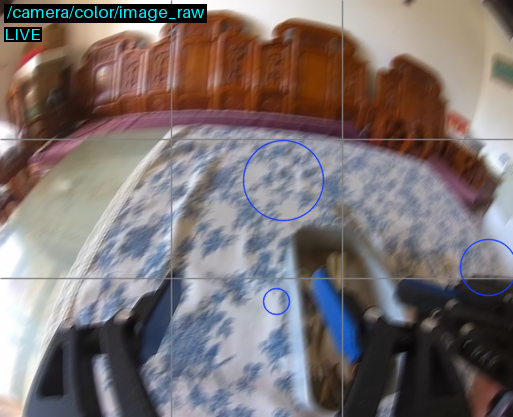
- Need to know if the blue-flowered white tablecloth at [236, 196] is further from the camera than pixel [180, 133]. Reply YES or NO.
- NO
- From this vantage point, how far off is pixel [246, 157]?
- 49.3 centimetres
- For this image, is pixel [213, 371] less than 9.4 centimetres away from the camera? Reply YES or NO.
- NO
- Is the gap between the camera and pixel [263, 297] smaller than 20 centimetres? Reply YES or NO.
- NO
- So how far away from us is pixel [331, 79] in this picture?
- 107.8 centimetres
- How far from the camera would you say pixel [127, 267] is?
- 24.3 centimetres
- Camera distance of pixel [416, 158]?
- 78.2 centimetres
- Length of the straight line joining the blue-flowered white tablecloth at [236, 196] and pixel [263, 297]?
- 18.9 centimetres
